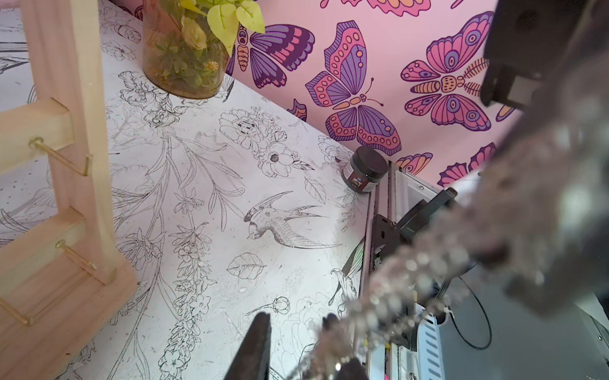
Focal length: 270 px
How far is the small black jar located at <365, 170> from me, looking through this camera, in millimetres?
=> Approximately 493 millimetres
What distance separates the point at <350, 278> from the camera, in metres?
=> Approximately 0.394 metres
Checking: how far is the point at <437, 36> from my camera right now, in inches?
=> Approximately 18.9 inches
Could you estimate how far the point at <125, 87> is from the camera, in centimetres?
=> Approximately 43.3 centimetres
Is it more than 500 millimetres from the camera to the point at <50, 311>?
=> No
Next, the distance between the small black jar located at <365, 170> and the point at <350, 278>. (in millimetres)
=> Approximately 188 millimetres
